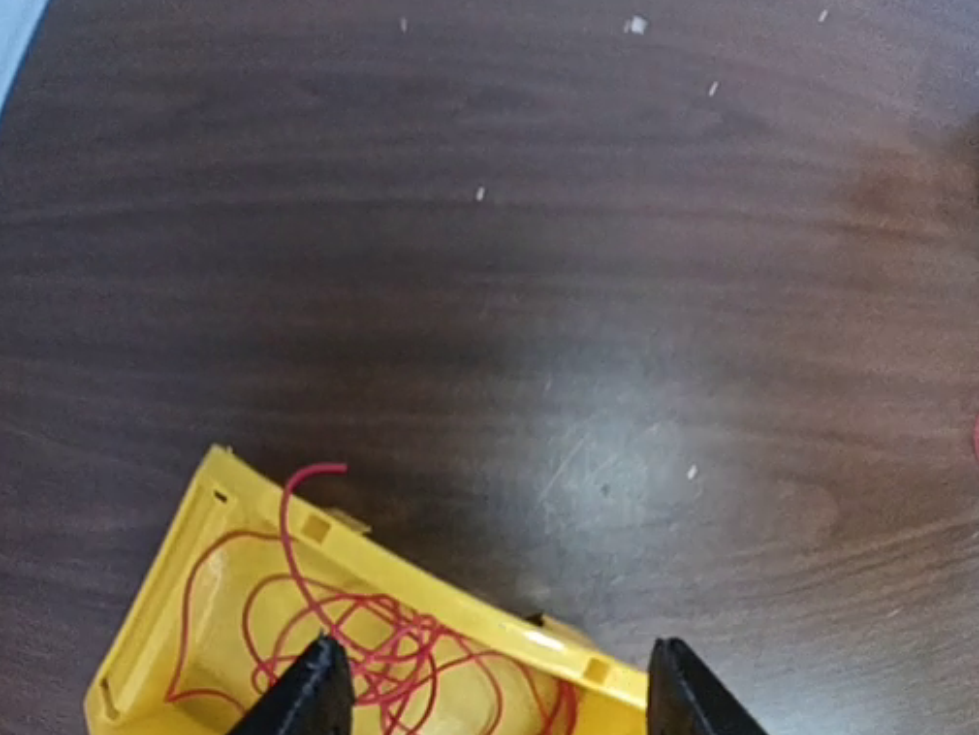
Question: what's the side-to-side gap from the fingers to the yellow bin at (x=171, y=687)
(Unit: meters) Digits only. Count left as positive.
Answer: 0.117

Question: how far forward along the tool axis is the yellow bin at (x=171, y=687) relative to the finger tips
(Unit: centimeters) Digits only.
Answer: 5.9

